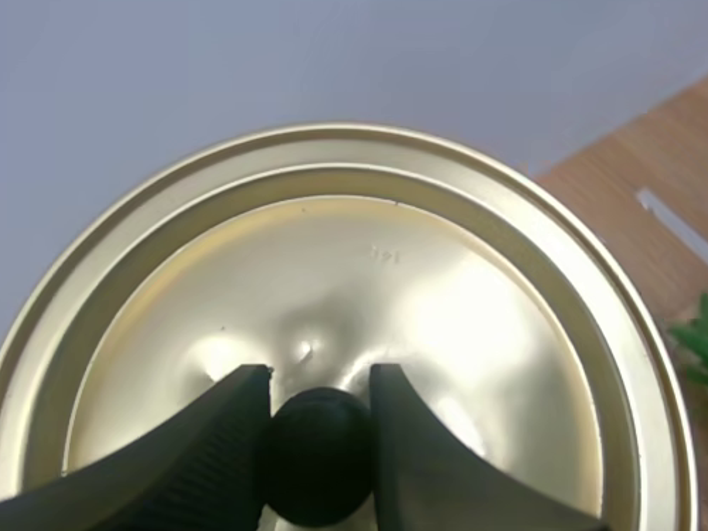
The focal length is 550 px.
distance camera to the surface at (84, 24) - 198 millimetres
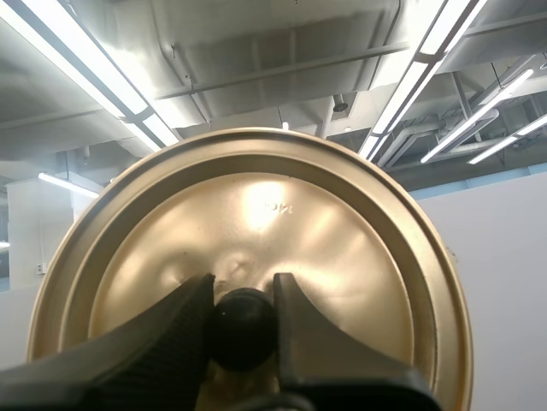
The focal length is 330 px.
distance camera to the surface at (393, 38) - 2055 millimetres
